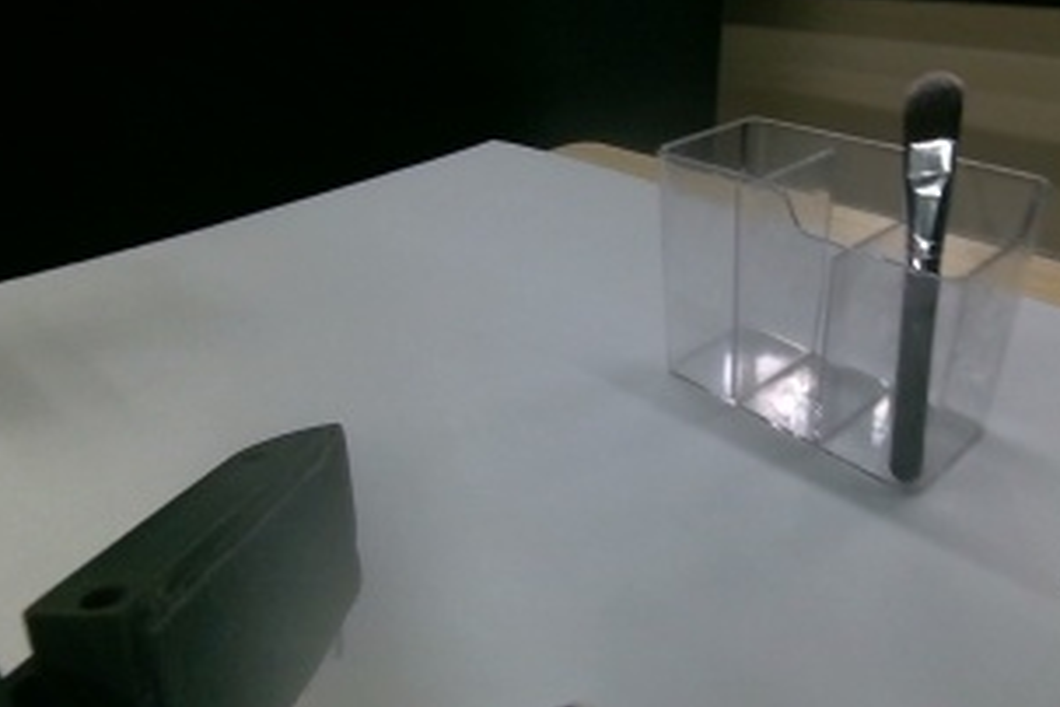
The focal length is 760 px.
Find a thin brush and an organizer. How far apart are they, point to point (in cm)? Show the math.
Thin brush: pixel (932, 99), depth ~ 26.1 cm
Organizer: pixel (788, 281), depth ~ 26.6 cm
Gap across the image ~ 7.9 cm
Depth gap = 26.6 - 26.1 = 0.5 cm
Distance = sqrt(gap across the image**2 + depth gap**2) = sqrt(7.9**2 + 0.5**2) = 7.9 cm
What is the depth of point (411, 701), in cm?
21.1
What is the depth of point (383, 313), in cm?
40.3
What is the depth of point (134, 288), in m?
0.443
